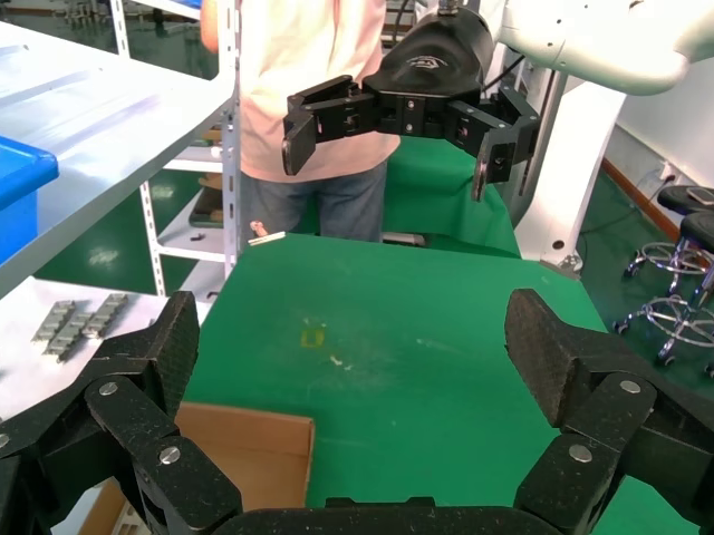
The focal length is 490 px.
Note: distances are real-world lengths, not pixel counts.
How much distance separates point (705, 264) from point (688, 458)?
283.4 centimetres

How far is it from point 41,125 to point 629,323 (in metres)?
2.232

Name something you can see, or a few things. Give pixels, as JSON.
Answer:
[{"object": "person", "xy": [289, 50]}]

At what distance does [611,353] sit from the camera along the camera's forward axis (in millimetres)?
126

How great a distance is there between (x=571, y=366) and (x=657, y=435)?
0.026m

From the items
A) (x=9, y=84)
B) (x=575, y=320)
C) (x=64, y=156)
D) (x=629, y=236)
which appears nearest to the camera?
(x=64, y=156)

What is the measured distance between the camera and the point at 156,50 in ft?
15.541

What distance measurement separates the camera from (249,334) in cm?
67.9

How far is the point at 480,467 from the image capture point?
53.9cm

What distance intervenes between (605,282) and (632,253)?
0.399m

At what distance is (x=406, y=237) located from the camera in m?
1.377

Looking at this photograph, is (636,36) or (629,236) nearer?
(636,36)

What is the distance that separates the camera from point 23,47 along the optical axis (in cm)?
68.1

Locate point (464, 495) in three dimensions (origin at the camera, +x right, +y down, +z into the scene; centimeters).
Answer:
(11.0, 23.6, 50.8)

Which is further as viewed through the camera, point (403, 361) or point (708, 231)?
point (708, 231)

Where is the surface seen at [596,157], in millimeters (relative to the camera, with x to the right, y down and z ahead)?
(855, -396, 1820)

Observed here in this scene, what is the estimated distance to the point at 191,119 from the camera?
590 mm

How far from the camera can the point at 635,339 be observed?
2.075 meters
